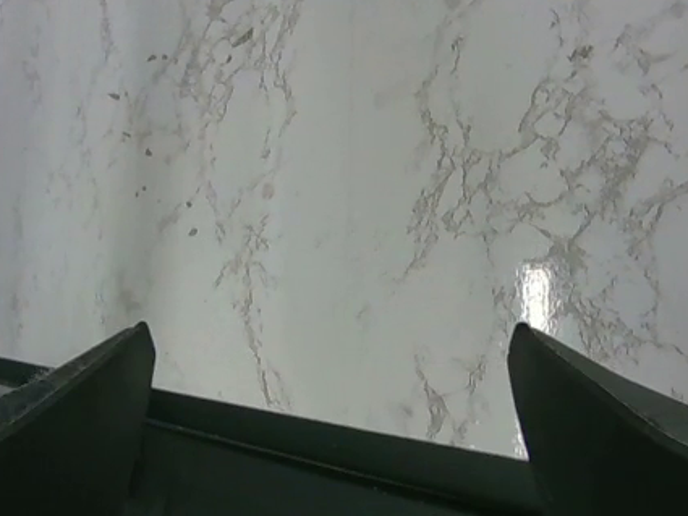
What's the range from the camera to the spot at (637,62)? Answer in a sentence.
In this image, the depth of the spot at (637,62) is roughly 33.2 cm.
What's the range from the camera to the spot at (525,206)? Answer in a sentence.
In this image, the depth of the spot at (525,206) is roughly 36.5 cm.
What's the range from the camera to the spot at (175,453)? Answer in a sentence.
In this image, the depth of the spot at (175,453) is roughly 54.1 cm.
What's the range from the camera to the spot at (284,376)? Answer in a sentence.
In this image, the depth of the spot at (284,376) is roughly 47.3 cm.
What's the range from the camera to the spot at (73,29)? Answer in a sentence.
In this image, the depth of the spot at (73,29) is roughly 69.1 cm.
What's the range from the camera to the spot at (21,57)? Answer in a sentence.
In this image, the depth of the spot at (21,57) is roughly 76.4 cm.
